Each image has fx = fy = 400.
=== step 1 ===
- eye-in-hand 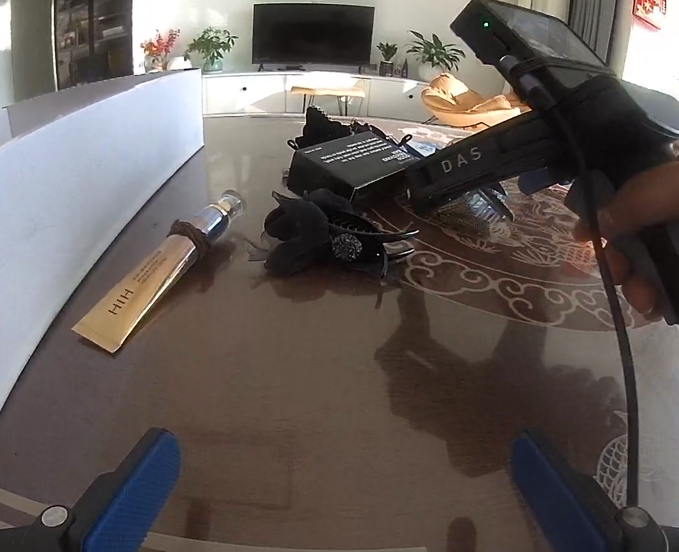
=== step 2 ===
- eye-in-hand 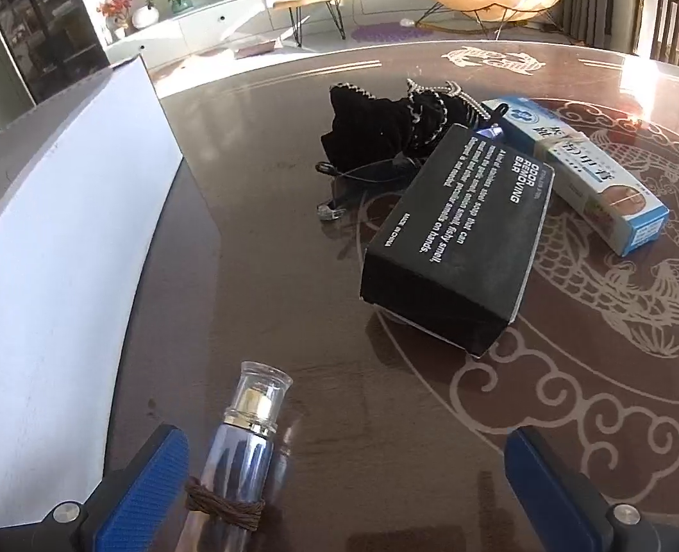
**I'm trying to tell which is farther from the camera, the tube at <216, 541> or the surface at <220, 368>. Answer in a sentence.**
The surface at <220, 368> is the farther one.

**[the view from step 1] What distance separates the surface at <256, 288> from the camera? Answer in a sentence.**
The depth is 8 inches.

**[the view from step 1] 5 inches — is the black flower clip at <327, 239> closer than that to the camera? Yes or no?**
No.

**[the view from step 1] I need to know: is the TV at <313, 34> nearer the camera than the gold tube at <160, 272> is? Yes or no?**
No.

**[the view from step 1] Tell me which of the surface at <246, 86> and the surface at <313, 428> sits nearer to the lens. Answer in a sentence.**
The surface at <313, 428> is closest.

